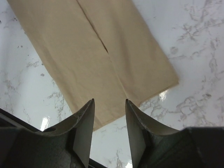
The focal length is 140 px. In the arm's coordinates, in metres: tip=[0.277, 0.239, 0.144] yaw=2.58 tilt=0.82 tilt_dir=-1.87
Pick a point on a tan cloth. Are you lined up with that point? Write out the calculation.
Tan cloth: pixel (91, 59)
Where the gripper would land, going straight down: (127, 90)
Offset right in the picture ~ -0.073 m
Offset up in the picture ~ 0.062 m
Picture right, in the arm's axes = (cos(yaw), sin(yaw)) = (cos(2.58), sin(2.58)) = (-0.846, 0.533)
Picture up, in the arm's axes = (-sin(yaw), cos(yaw)) = (-0.533, -0.846)
Move = offset right * picture right + offset up * picture up = -0.073 * (-0.846, 0.533) + 0.062 * (-0.533, -0.846) = (0.029, -0.091) m
New position = tip + move = (0.277, 0.239) + (0.029, -0.091) = (0.306, 0.148) m
Length of the move = sqrt(0.029**2 + (-0.091)**2) = 0.096 m
Lined up (within 0.02 m)? 0.096 >= 0.02, so no
